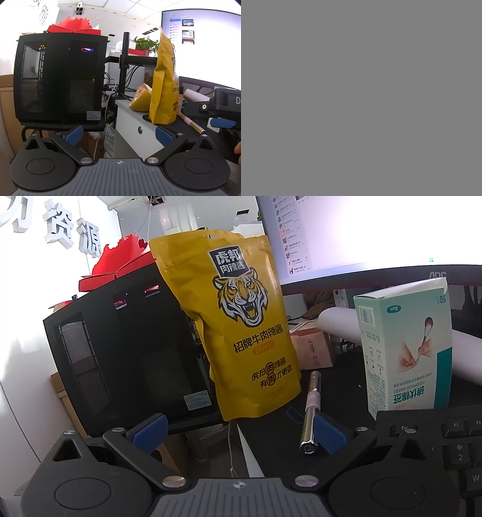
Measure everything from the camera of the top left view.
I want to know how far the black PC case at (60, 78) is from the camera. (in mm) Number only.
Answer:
397
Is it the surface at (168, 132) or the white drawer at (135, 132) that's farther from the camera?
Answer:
white drawer at (135, 132)
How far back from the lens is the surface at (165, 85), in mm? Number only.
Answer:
228
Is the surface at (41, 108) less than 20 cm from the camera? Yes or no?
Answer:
no
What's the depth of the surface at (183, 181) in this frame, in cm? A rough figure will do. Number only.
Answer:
4
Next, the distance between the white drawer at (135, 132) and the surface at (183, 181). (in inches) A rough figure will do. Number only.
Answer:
12
